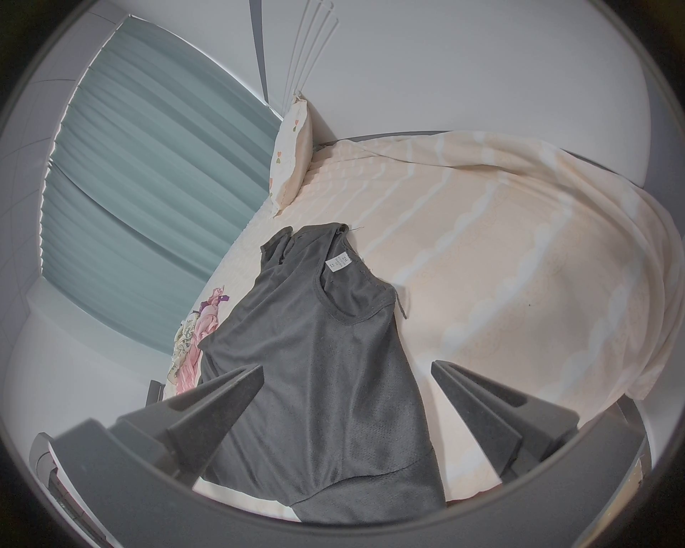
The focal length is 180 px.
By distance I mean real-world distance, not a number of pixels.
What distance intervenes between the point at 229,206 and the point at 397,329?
68.89 inches

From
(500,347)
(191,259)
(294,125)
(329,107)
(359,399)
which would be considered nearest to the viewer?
(500,347)

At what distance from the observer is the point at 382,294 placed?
0.601ft

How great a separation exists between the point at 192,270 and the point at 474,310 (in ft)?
7.154

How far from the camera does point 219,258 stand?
1.627 metres

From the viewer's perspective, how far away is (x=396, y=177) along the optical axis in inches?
11.46

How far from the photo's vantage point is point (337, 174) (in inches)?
18.94

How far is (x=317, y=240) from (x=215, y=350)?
42.1 centimetres

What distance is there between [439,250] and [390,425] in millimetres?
158

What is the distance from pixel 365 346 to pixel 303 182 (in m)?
0.671

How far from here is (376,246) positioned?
0.237m

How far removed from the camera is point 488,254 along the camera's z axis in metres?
0.135

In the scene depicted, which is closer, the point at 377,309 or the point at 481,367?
the point at 481,367

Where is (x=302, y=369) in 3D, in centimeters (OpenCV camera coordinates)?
(-4.7, 11.2, 20.2)

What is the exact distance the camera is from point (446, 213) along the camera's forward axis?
18.8 cm

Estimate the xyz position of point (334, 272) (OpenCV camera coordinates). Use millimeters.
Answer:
(-10, -2, 248)

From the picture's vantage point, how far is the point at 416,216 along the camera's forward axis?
0.218m

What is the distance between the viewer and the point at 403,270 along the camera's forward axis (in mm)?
188

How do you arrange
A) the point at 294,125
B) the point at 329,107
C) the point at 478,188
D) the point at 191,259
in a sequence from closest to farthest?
the point at 478,188
the point at 329,107
the point at 294,125
the point at 191,259

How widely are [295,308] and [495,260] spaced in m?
0.253

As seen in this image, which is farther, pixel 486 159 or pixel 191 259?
pixel 191 259

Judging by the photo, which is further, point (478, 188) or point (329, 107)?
point (329, 107)

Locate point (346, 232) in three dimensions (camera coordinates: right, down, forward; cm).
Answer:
(0.8, -6.7, 29.5)
